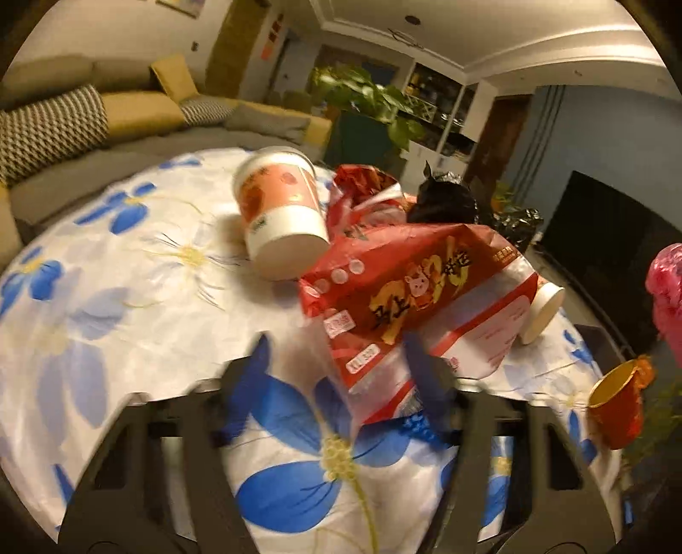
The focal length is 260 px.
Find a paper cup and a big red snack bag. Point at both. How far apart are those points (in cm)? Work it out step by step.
Paper cup: at (275, 189), depth ≈ 17.3 cm
Big red snack bag: at (358, 293), depth ≈ 11.3 cm
Offset across the image ≈ 8.5 cm
Depth offset = 17.3 − 11.3 = 6.0 cm
Straight-line distance = √(offset across the image² + depth offset²) = √(8.5² + 6.0²) = 10.4 cm
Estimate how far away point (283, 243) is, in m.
0.156
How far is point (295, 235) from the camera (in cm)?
15.4
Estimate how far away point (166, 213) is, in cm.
18.8
